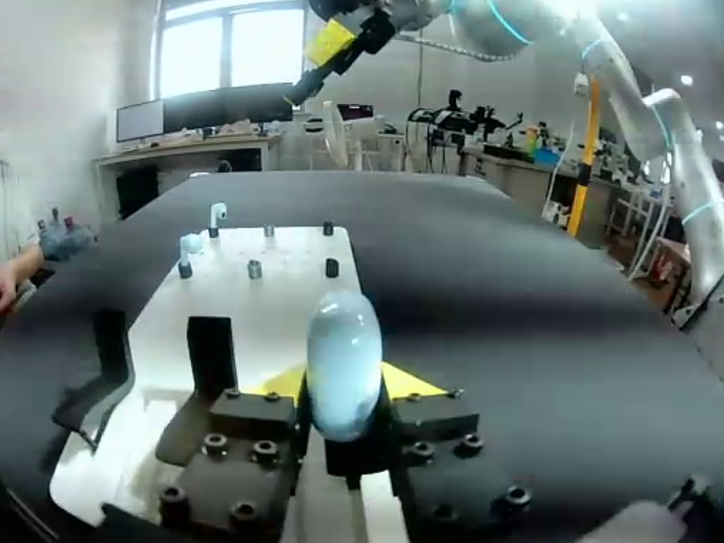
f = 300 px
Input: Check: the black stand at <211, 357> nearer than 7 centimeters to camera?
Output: no
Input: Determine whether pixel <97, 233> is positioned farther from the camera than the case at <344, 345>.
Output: yes
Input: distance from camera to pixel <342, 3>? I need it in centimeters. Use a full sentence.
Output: Pixel <342, 3> sits 22.4 centimeters from the camera.
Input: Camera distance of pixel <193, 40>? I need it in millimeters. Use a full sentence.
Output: The estimated depth of pixel <193, 40> from the camera is 1909 millimeters.
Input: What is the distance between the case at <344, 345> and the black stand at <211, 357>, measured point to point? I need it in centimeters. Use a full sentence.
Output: The vector from the case at <344, 345> to the black stand at <211, 357> has a length of 6.3 centimeters.
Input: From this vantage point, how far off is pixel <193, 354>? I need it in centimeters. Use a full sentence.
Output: Pixel <193, 354> lies at roughly 11.2 centimeters from the camera.
